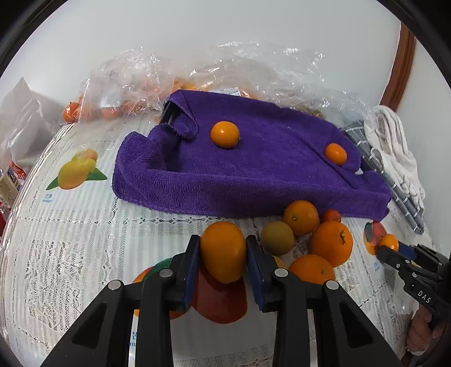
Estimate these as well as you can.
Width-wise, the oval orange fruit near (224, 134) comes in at 3.4 cm.
